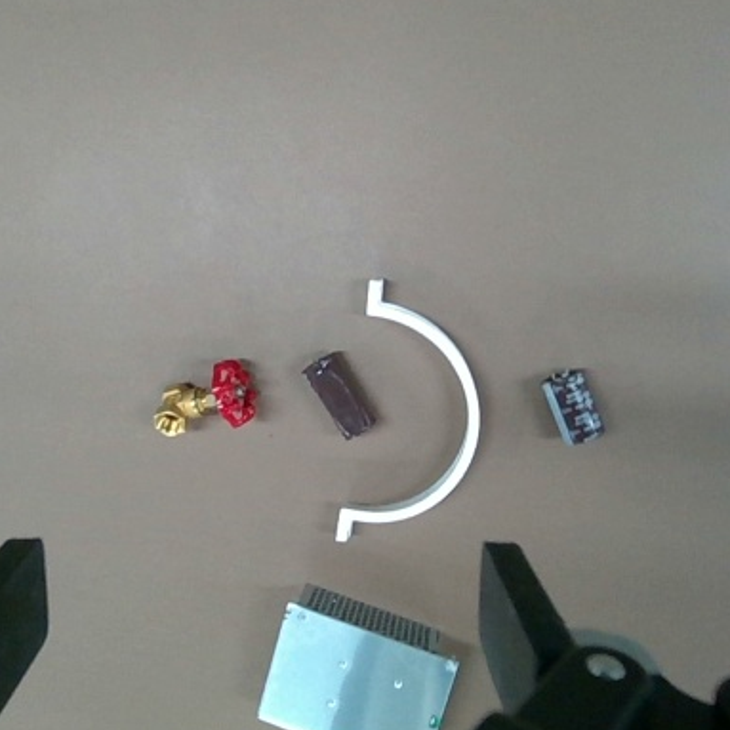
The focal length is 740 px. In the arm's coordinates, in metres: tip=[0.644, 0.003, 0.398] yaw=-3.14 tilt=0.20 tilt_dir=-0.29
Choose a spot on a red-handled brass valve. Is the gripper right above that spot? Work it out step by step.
Red-handled brass valve: pixel (229, 399)
Spot straight below the gripper: (396, 368)
Offset right in the image ≈ -0.117 m
Offset up in the image ≈ -0.019 m
Image right, in the arm's axes = (cos(yaw), sin(yaw)) = (cos(-3.14), sin(-3.14)) = (-1.000, -0.002)
Image up, in the arm's axes = (-sin(yaw), cos(yaw)) = (0.002, -1.000)
Move = offset right × image right + offset up × image up = -0.117 × (-1.000, -0.002) + (-0.019) × (0.002, -1.000) = (0.117, 0.019) m
New position = tip + move = (0.644, 0.003) + (0.117, 0.019) = (0.761, 0.022) m
Length of the move = √(0.117² + 0.019²) = 0.119 m
Lined up (within 0.02 m)? 0.119 ≥ 0.02, so no
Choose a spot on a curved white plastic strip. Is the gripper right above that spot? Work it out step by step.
Curved white plastic strip: pixel (406, 509)
Spot straight below the gripper: (396, 368)
Offset right in the image ≈ 0.008 m
Offset up in the image ≈ -0.102 m
Image right, in the arm's axes = (cos(yaw), sin(yaw)) = (cos(-3.14), sin(-3.14)) = (-1.000, -0.002)
Image up, in the arm's axes = (-sin(yaw), cos(yaw)) = (0.002, -1.000)
Move = offset right × image right + offset up × image up = 0.008 × (-1.000, -0.002) + (-0.102) × (0.002, -1.000) = (-0.008, 0.102) m
New position = tip + move = (0.644, 0.003) + (-0.008, 0.102) = (0.636, 0.105) m
Length of the move = √((-0.008)² + 0.102²) = 0.102 m
Lined up (within 0.02 m)? 0.102 ≥ 0.02, so no
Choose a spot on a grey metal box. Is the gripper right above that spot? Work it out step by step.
Grey metal box: pixel (361, 677)
Spot straight below the gripper: (396, 368)
Offset right in the image ≈ -0.026 m
Offset up in the image ≈ -0.227 m
Image right, in the arm's axes = (cos(yaw), sin(yaw)) = (cos(-3.14), sin(-3.14)) = (-1.000, -0.002)
Image up, in the arm's axes = (-sin(yaw), cos(yaw)) = (0.002, -1.000)
Move = offset right × image right + offset up × image up = -0.026 × (-1.000, -0.002) + (-0.227) × (0.002, -1.000) = (0.026, 0.227) m
New position = tip + move = (0.644, 0.003) + (0.026, 0.227) = (0.670, 0.230) m
Length of the move = √(0.026² + 0.227²) = 0.228 m
Lined up (within 0.02 m)? 0.228 ≥ 0.02, so no
